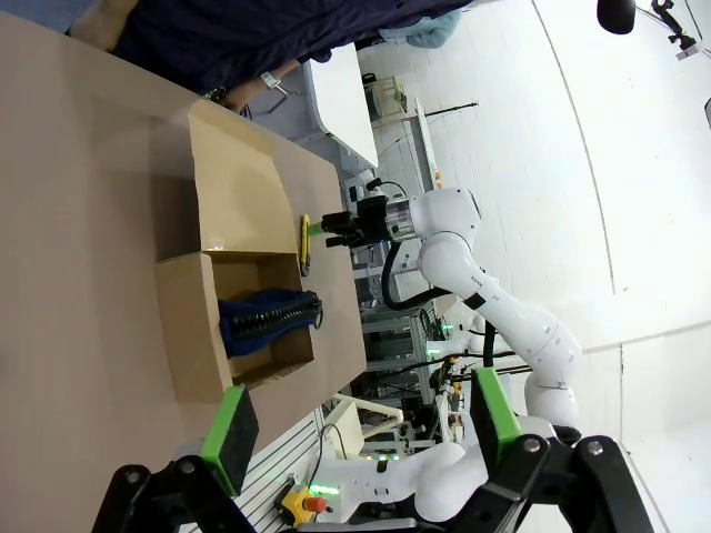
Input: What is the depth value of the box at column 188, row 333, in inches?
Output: 17.8 in, roughly.
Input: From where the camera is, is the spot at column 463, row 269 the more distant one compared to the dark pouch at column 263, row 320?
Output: Yep
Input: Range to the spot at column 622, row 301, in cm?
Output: Approximately 349.4 cm.
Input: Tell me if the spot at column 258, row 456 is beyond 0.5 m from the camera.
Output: Yep
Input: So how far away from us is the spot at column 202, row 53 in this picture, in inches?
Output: I'd estimate 21.8 in.
